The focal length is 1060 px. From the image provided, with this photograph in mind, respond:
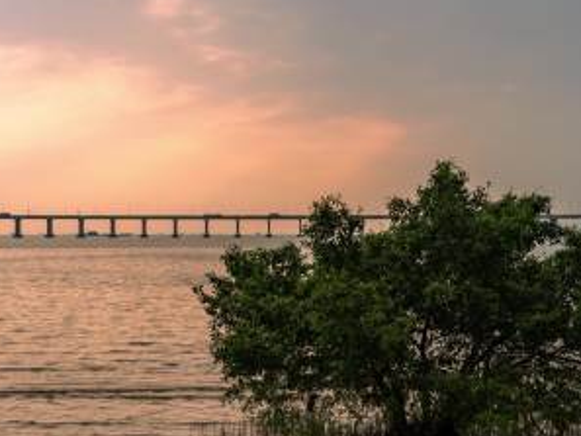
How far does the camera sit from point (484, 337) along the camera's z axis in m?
24.0

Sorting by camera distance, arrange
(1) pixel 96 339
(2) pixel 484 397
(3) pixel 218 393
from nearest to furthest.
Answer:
(2) pixel 484 397, (3) pixel 218 393, (1) pixel 96 339

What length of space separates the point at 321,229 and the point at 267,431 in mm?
5275

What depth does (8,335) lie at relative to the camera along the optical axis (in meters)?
57.3

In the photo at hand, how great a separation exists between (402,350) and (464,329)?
1947mm

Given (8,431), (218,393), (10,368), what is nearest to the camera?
(8,431)

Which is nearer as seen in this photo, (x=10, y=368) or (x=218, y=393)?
(x=218, y=393)

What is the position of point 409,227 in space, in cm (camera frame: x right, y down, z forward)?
(278, 24, 2483)

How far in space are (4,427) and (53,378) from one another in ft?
34.7

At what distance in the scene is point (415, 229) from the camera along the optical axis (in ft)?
80.4

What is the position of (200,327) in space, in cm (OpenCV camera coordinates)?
(-534, 650, 6256)

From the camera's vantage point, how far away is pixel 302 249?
29150mm

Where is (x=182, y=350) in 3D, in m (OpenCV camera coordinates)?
(-5.09, 6.30, 49.84)

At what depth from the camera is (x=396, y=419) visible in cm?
2408

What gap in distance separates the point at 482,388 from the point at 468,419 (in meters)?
1.00

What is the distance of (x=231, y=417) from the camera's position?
30.9 metres

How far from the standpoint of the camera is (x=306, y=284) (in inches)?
976

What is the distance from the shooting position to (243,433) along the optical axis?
27566 mm

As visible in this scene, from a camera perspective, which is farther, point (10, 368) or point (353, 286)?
point (10, 368)

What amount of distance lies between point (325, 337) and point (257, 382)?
2919 millimetres

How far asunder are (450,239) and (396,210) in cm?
198

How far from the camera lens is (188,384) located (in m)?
38.5

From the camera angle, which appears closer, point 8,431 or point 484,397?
point 484,397
